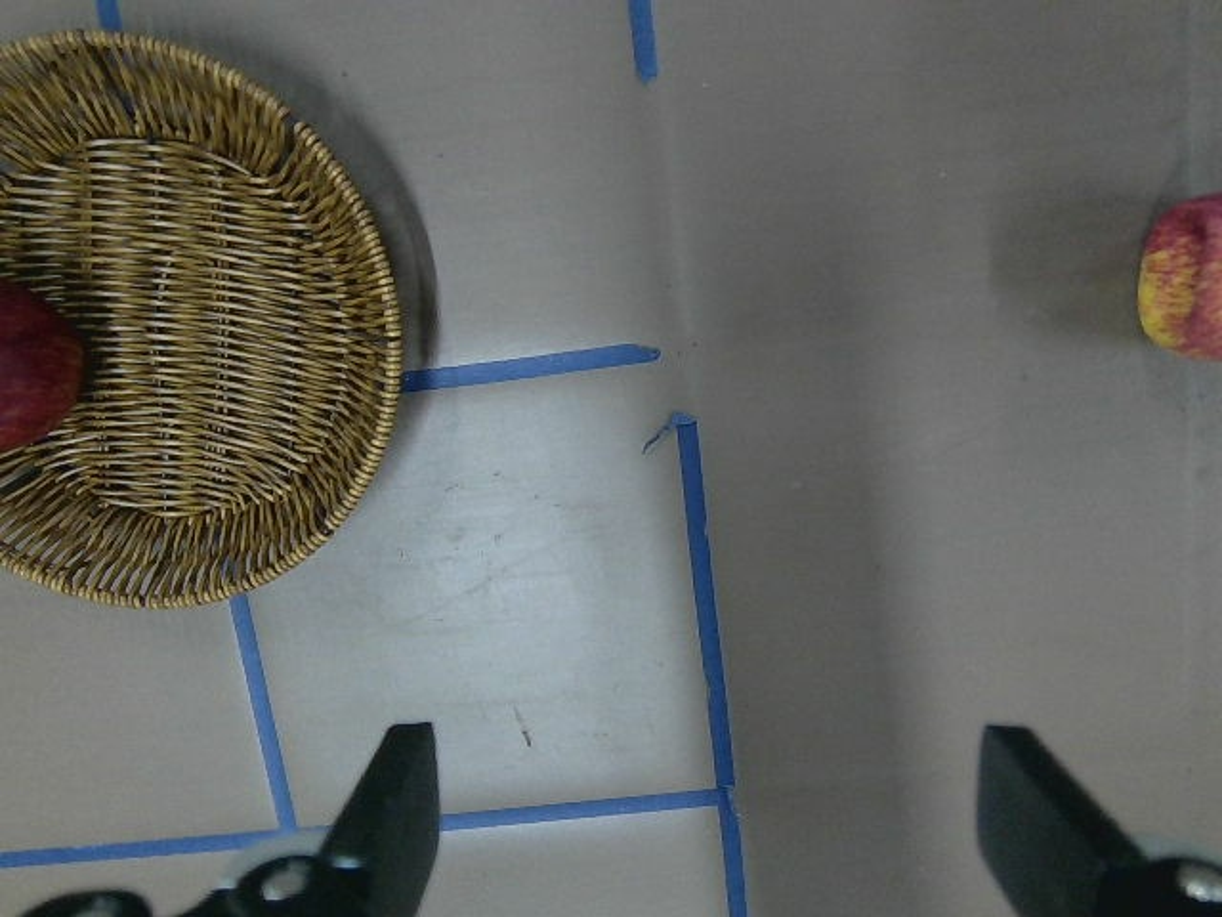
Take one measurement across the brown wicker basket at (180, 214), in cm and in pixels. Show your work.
Actual size ≈ 24.0 cm
Edge pixels: (200, 56), (200, 602)
Size in the image = 602 − 56 = 546 px
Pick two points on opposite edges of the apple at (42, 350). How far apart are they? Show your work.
Actual size ≈ 6.3 cm
Edge pixels: (42, 298), (42, 438)
Size in the image = 438 − 298 = 140 px
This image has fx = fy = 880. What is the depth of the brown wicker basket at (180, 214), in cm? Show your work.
Depth = focal length × actual size ÷ size in the image = 880 × 24.0 ÷ 546 = 38.7 cm
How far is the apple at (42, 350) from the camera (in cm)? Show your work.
Depth = focal length × actual size ÷ size in the image = 880 × 6.3 ÷ 140 = 39.6 cm
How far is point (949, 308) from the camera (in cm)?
41.3
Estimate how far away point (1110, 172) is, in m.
0.399
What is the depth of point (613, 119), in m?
0.401
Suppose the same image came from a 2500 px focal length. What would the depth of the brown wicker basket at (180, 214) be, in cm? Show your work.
Depth = focal length × actual size ÷ size in the image = 2500 × 24.0 ÷ 546 = 109.9 cm
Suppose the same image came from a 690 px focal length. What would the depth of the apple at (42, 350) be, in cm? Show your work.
Depth = focal length × actual size ÷ size in the image = 690 × 6.3 ÷ 140 = 31.1 cm
